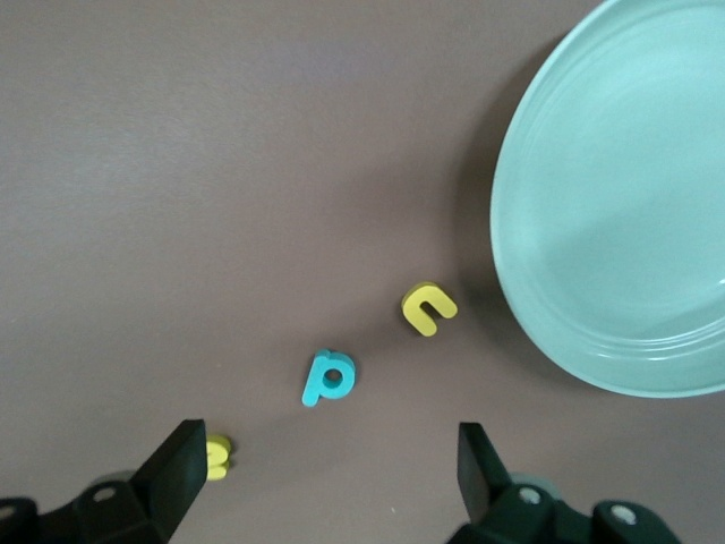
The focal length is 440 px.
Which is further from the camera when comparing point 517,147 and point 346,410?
point 346,410

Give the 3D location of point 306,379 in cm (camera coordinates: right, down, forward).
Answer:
(-3.2, 5.8, 24.1)

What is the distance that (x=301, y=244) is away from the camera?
0.221m

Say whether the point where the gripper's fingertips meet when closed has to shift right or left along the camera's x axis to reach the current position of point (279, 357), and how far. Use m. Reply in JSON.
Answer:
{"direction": "left", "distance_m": 0.036}

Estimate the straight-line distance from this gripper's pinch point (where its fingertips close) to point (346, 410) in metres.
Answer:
0.085

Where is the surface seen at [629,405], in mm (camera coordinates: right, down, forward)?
(153, 76, 251)

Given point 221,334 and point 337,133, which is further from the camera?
point 221,334

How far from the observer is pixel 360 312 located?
232 millimetres

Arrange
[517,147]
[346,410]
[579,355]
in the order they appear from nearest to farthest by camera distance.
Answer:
[517,147] → [579,355] → [346,410]

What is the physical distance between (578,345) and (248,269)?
17.5 centimetres

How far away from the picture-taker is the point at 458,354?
0.240 meters

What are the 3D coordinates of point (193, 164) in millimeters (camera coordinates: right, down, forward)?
(-82, -52, 209)

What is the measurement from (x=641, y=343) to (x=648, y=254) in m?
0.048

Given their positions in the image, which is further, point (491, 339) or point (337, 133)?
point (491, 339)

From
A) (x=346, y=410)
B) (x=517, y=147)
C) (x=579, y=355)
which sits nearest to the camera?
(x=517, y=147)

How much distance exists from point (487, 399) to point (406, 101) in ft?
0.543

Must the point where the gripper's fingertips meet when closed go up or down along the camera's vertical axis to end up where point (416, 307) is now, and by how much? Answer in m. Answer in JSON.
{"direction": "up", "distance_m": 0.042}

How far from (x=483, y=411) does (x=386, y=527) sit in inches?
3.83

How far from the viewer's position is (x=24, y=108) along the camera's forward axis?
20.1 cm

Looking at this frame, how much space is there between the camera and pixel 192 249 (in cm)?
22.0

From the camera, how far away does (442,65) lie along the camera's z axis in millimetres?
201

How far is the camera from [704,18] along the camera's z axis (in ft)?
0.630

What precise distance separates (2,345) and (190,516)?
144mm

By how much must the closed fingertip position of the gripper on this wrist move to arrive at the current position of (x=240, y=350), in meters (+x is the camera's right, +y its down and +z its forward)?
(-0.056, -0.018, 0.072)

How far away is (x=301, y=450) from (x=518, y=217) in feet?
0.576

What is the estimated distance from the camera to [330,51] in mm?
198

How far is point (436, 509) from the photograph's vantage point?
0.877 feet
